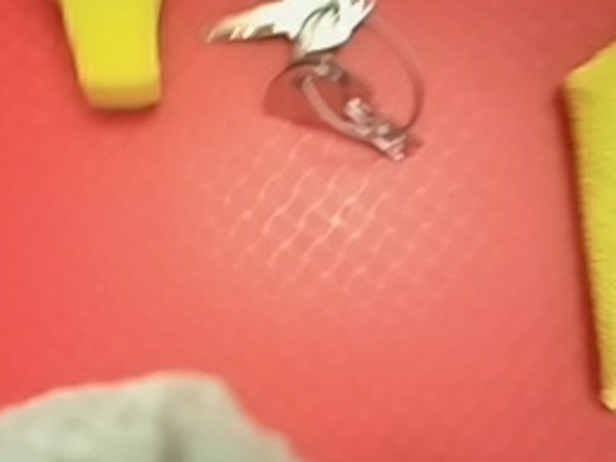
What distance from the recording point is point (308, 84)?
0.270m

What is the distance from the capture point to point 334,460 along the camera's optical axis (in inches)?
10.09

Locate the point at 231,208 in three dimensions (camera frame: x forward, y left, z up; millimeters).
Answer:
(265, 25, 8)

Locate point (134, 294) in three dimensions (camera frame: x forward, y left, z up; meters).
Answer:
(0.260, 0.058, -0.021)

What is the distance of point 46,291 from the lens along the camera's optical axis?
0.258 m

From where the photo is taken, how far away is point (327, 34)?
0.269m

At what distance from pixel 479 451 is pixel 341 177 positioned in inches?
3.96

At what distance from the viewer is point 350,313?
26.3 cm

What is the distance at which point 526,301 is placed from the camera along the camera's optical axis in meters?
0.266

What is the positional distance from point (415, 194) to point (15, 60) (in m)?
0.145

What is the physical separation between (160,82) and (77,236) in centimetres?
6.0

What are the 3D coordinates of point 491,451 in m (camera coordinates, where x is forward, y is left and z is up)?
(0.259, -0.060, -0.072)

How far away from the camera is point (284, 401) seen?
0.258 metres

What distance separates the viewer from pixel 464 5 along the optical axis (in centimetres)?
27.7

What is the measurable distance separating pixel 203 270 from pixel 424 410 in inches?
3.40

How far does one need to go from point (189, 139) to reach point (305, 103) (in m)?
0.041

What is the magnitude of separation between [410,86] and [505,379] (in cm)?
10.2

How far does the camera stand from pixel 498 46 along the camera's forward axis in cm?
27.6
